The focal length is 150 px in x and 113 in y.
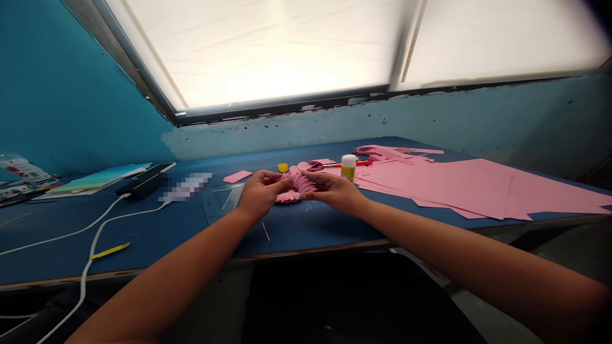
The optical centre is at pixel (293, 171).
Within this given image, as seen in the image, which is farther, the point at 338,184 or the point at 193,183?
the point at 193,183

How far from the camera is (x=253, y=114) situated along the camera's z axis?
677 millimetres

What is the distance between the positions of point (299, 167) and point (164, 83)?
0.670 metres

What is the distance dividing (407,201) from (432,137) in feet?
2.696

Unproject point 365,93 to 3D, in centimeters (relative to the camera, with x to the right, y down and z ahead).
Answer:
(31.7, -45.4, 65.7)

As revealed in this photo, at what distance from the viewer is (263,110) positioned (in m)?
0.670

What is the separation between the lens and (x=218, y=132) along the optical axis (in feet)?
2.353

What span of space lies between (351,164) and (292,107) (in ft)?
1.737

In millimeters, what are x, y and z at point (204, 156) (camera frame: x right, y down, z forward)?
(-478, -111, 807)

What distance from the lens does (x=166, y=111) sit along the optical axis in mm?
648

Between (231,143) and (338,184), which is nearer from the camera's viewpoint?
(338,184)

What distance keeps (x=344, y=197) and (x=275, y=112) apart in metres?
0.630

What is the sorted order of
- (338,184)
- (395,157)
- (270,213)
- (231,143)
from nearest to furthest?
1. (338,184)
2. (270,213)
3. (395,157)
4. (231,143)

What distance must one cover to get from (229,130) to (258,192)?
619mm

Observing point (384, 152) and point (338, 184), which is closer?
point (338, 184)

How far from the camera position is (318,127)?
0.742m

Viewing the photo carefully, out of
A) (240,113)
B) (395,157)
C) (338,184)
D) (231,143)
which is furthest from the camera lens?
(231,143)

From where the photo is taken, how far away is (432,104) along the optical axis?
705 mm

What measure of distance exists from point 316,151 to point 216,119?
50.9 cm

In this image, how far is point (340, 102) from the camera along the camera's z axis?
67.2cm

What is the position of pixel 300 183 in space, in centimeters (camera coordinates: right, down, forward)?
(1.2, 2.9, 27.0)

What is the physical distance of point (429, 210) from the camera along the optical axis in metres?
0.269

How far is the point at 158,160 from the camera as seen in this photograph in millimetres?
805
